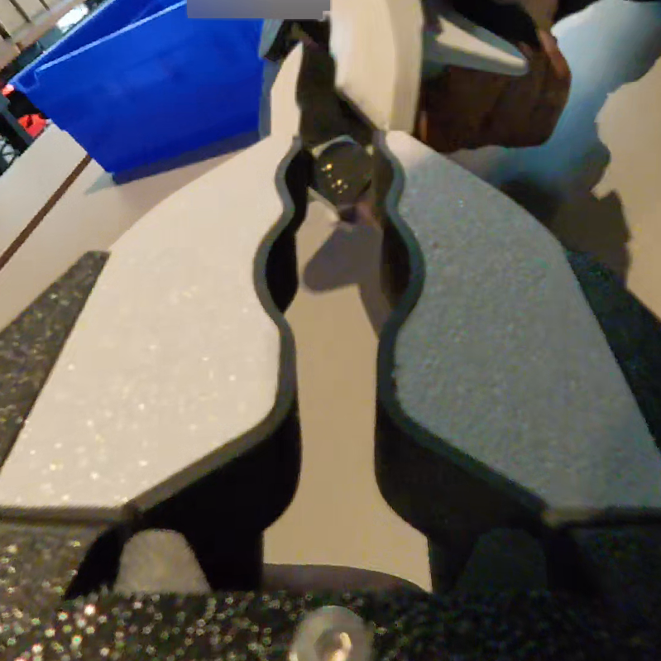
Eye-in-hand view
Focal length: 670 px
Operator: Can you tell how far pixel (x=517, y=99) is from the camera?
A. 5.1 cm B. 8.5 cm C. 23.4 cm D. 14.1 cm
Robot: C
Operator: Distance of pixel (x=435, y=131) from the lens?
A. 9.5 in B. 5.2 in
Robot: A
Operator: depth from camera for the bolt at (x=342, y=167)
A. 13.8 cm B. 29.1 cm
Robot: A
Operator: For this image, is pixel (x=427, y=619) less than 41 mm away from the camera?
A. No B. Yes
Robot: A
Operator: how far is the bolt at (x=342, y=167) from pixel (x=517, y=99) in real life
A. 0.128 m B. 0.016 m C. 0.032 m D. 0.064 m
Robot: A
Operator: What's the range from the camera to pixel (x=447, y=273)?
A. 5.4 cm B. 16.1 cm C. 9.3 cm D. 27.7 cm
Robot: C
